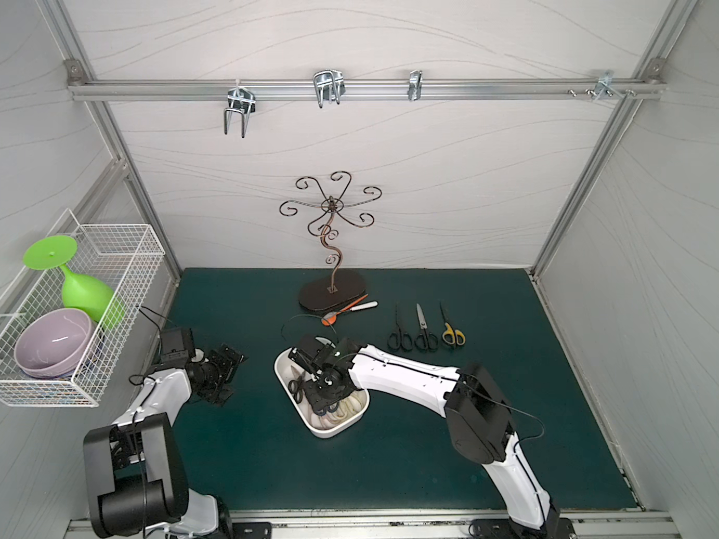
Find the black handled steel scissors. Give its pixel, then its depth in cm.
(427, 340), 105.8 cm
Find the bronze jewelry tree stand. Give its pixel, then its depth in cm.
(335, 290), 116.9 cm
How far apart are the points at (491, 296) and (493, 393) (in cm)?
68.3
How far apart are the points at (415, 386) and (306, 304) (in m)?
0.608
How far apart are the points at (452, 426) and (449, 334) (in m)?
0.571
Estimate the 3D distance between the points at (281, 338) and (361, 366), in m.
0.189
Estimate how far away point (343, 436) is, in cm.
89.5
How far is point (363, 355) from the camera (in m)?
0.631
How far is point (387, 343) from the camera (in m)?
1.061
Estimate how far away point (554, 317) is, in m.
1.182
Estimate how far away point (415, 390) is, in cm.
57.0
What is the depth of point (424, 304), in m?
1.157
